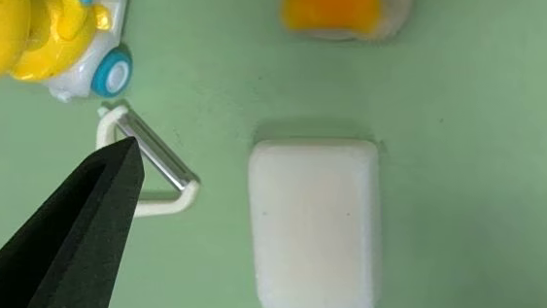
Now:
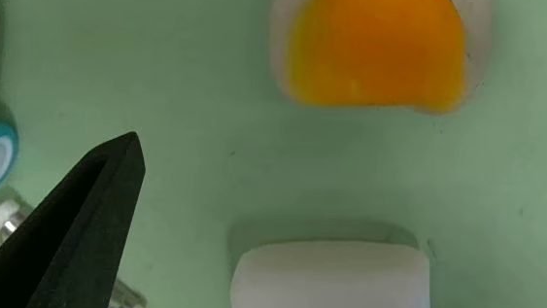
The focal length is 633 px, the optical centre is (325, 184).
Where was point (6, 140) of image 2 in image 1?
[124, 63]
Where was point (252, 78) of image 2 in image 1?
[274, 28]
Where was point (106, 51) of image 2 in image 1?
[188, 10]
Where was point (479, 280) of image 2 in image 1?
[414, 168]
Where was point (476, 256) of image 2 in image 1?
[411, 151]
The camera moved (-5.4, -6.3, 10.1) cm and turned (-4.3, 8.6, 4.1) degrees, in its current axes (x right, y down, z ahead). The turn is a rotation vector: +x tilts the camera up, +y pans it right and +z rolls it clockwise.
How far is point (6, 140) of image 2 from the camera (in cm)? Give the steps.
Same point in image 1: (124, 63)
Lens distortion: small
Without the rotation = (124, 63) rotated by (4.3, -8.6, -4.1) degrees = (-2, 23)
Disparity in y = 23 − 140 = -117 px
Pixels from centre = 23 − 184 = -161 px
Depth = (focal length × move down − pixels from centre × move ahead) / disparity = (633 × (-6.3) − (-161) × 10.1) / (-117) = (-3987.9 − (-1626.1)) / (-117) = -2361.8 / (-117) = 20.2 cm
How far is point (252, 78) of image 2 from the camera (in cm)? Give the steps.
Same point in image 1: (274, 28)
Lens distortion: small
Without the rotation = (274, 28) rotated by (4.3, -8.6, -4.1) degrees = (161, -20)
Disparity in y = -20 − 78 = -98 px
Pixels from centre = -20 − 184 = -204 px
Depth = (focal length × move down − pixels from centre × move ahead) / disparity = (633 × (-6.3) − (-204) × 10.1) / (-98) = (-3987.9 − (-2060.4)) / (-98) = -1927.5 / (-98) = 19.7 cm
